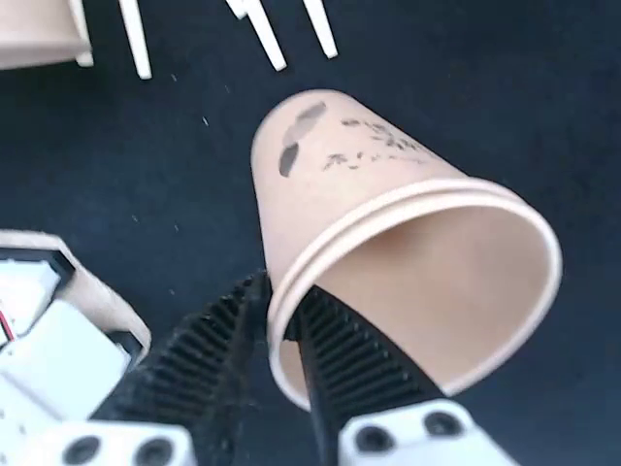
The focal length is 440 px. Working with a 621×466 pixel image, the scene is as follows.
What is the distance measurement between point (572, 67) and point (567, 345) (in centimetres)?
13.6

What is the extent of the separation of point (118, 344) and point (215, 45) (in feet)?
0.482

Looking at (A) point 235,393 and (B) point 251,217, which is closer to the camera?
(A) point 235,393

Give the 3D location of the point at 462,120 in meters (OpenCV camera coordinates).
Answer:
(0.062, -0.042, 0.175)

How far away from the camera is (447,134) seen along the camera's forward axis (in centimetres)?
17.7

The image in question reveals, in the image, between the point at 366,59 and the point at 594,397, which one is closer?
the point at 366,59

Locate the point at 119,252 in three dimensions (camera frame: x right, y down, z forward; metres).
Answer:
(-0.084, 0.012, 0.200)

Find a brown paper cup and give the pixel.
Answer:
(388, 223)

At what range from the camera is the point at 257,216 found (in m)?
0.192

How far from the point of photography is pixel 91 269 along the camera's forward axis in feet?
0.669

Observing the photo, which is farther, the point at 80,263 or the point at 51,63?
the point at 80,263

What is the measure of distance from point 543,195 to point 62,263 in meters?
0.215

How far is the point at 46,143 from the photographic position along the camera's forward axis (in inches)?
6.98

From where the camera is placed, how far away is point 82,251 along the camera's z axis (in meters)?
0.200

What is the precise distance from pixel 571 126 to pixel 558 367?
5.02 inches

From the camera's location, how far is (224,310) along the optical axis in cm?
11.2

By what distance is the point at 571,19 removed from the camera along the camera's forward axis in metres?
0.159

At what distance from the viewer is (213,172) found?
0.601 feet
